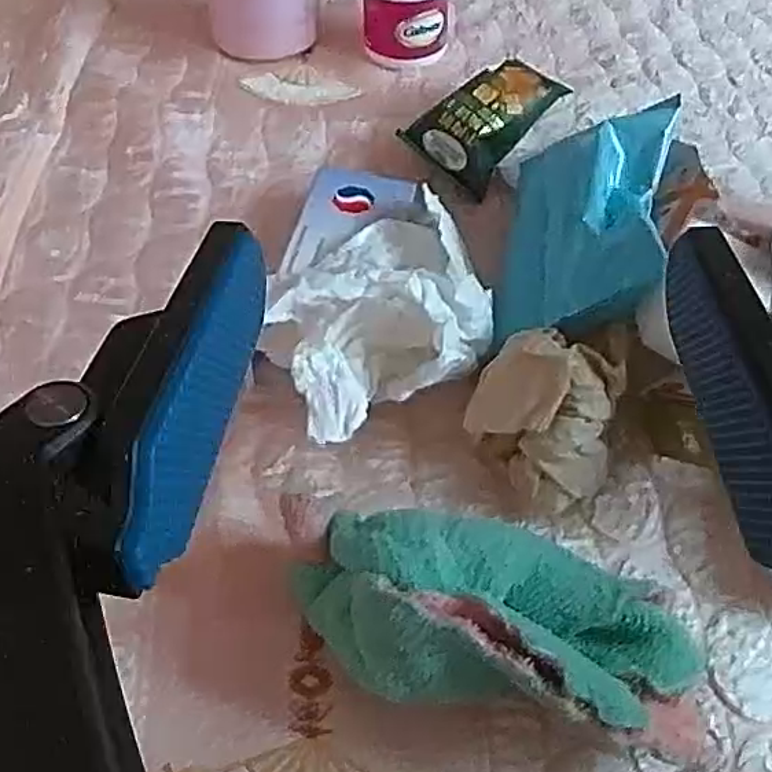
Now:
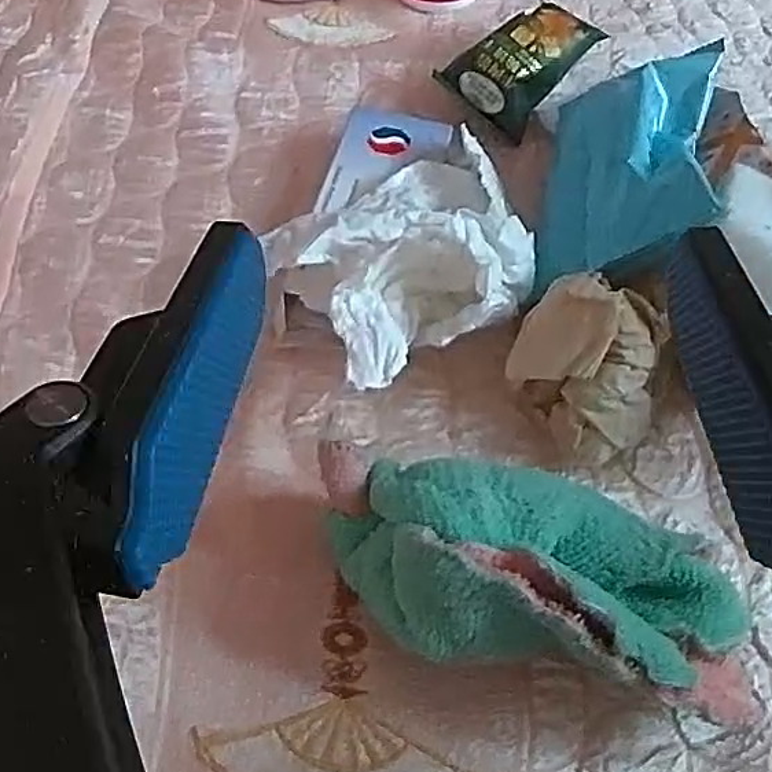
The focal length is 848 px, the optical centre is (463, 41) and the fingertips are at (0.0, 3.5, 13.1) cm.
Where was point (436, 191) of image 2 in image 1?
[397, 250]
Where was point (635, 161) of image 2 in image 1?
[590, 218]
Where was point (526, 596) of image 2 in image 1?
[477, 641]
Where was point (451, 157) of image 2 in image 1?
[413, 215]
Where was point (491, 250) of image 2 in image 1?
[446, 309]
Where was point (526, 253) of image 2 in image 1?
[483, 310]
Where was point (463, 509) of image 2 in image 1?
[417, 559]
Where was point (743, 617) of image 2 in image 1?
[698, 659]
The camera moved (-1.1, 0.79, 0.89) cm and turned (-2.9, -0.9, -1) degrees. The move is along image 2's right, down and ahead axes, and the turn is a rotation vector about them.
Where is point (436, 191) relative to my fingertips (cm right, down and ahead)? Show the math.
In image 1: (397, 250)
Lens distortion: small
With the camera's turn undone = (397, 250) rotated by (2.9, 0.9, 1) degrees = (408, 204)
Shift in x = 408 − 436 = -28 px
Pixels from centre = 408 − 463 = -55 px
Depth = (focal length × move right − pixels from centre × move ahead) / shift = (848 × (-1.1) − (-55) × 0.89) / (-28) = (-932.8 − (-48.95)) / (-28) = -883.85 / (-28) = 31.6 cm
Right of the camera = (x − centre x) × depth / focal length = (436 − 463) × 31.6 / 848 = -1.0 cm
Down from the camera = (y − centre y) × depth / focal length = (191 − 41) × 31.6 / 848 = 5.6 cm
From the fingertips = (right, down, depth) − fingertips = (-1.0, 5.6, 31.6) − (0.0, 3.5, 13.1) = (-1.0, 2.1, 18.5) cm
Between the fingers? no
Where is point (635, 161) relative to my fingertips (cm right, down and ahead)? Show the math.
In image 1: (590, 218)
Lens distortion: small
With the camera's turn undone = (590, 218) rotated by (2.9, 0.9, 1) degrees = (600, 176)
Shift in x = 600 − 635 = -35 px
Pixels from centre = 600 − 463 = 137 px
Depth = (focal length × move right − pixels from centre × move ahead) / shift = (848 × (-1.1) − 137 × 0.89) / (-35) = (-932.8 − 121.93) / (-35) = -1054.73 / (-35) = 30.1 cm
Right of the camera ≈ 6.3 cm
Down from the camera ≈ 4.4 cm
From the fingertips = (right, down, depth) − fingertips = (6.3, 4.4, 30.1) − (0.0, 3.5, 13.1) = (6.3, 0.9, 17.0) cm
Between the fingers? no
